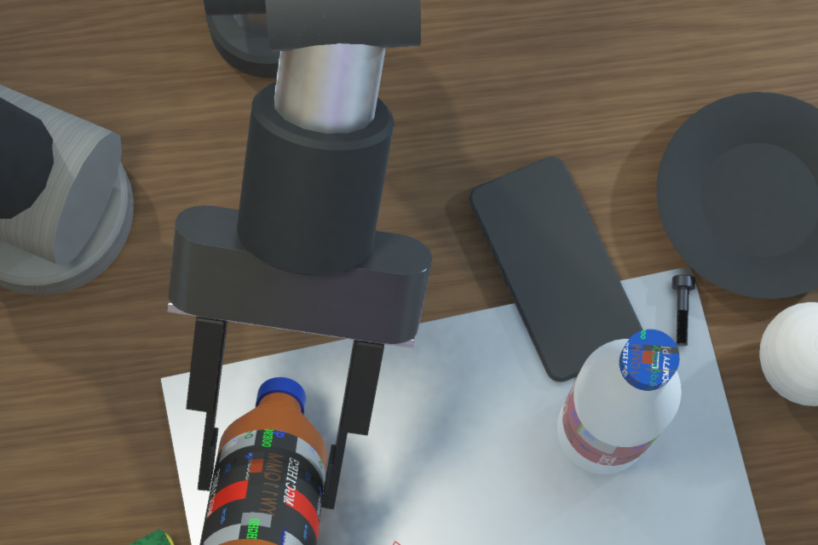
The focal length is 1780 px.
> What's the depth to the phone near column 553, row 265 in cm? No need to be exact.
Approximately 118 cm.
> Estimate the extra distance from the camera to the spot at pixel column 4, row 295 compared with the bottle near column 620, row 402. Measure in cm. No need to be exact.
Something like 19 cm.
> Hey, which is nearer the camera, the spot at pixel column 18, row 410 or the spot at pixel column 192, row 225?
Closer: the spot at pixel column 192, row 225
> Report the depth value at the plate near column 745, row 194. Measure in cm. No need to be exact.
That's 120 cm.
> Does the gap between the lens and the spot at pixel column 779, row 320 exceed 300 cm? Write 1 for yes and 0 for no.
0
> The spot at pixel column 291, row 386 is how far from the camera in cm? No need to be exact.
Roughly 108 cm.
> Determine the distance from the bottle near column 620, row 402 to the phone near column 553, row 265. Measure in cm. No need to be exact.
My estimate is 21 cm.
